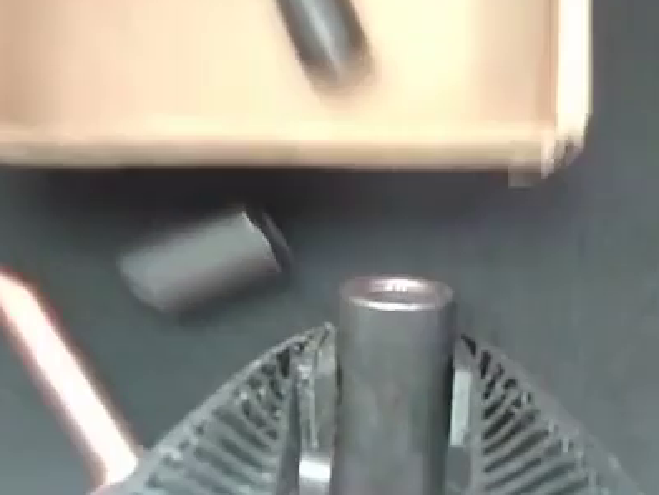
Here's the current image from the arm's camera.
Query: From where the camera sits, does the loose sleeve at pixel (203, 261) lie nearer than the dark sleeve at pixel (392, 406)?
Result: No.
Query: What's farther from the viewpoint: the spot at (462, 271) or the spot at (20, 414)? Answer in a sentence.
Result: Comparing the spot at (20, 414) and the spot at (462, 271), the more distant object is the spot at (20, 414).
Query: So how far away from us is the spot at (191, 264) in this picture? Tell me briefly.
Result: The depth of the spot at (191, 264) is 18.9cm.
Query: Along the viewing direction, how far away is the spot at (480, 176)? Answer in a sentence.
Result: In this image, the depth of the spot at (480, 176) is roughly 17.8cm.
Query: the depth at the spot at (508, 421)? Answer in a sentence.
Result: In this image, the depth of the spot at (508, 421) is roughly 10.9cm.
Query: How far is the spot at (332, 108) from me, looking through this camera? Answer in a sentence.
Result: The spot at (332, 108) has a depth from the camera of 18.5cm.
